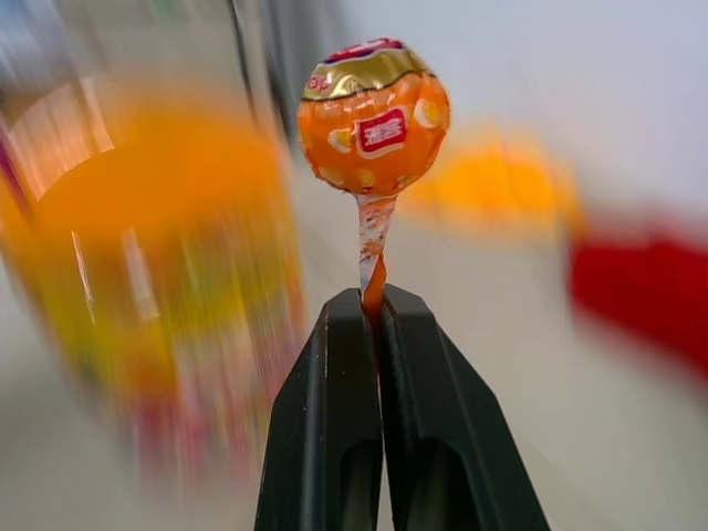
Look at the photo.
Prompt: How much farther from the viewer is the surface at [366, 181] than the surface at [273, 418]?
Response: 22 millimetres

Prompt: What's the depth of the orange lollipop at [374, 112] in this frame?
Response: 80 millimetres

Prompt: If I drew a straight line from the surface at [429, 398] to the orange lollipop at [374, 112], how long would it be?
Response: 51 millimetres

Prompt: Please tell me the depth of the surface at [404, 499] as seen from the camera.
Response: 63 millimetres

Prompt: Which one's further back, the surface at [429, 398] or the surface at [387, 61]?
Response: The surface at [387, 61]

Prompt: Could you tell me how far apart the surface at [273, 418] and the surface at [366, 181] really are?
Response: 46 millimetres

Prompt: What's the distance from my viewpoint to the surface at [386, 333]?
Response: 77 millimetres

